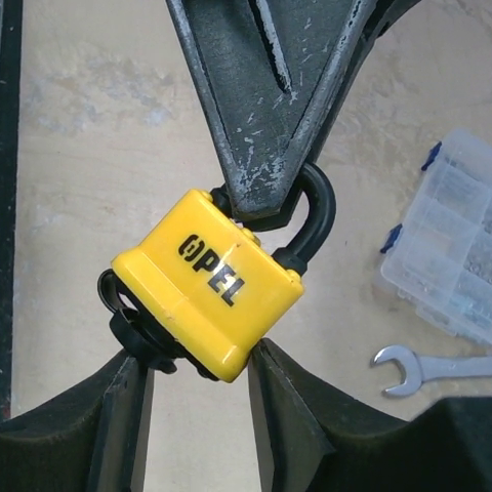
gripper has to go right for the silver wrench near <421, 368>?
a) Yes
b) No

a

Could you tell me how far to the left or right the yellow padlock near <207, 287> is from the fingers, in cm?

0.2 cm right

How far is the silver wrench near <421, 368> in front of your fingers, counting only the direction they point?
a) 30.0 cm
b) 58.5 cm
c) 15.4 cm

c

